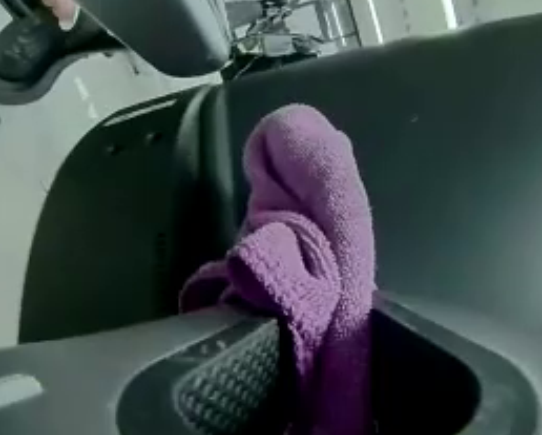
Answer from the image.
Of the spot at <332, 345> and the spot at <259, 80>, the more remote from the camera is the spot at <259, 80>.
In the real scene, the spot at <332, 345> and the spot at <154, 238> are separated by 11.9 centimetres, point to point.
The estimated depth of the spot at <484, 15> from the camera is 195.2 centimetres.
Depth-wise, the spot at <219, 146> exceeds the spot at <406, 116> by 3.2 centimetres.
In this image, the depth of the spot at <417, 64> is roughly 19.6 centimetres.
